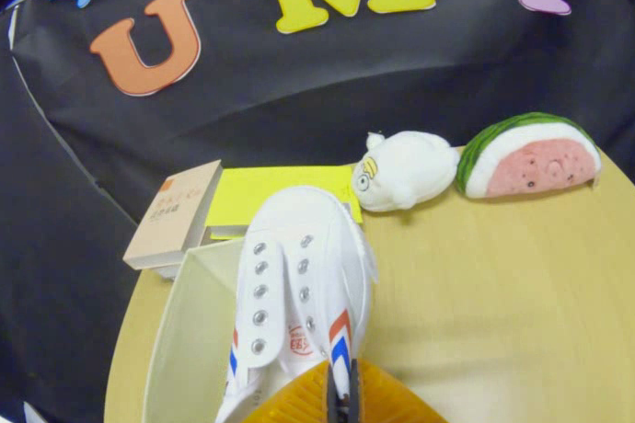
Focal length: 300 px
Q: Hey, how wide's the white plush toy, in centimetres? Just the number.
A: 18
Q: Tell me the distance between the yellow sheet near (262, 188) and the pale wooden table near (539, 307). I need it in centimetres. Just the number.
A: 51
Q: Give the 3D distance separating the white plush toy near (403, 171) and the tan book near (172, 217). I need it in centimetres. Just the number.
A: 43
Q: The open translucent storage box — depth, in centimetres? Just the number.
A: 28
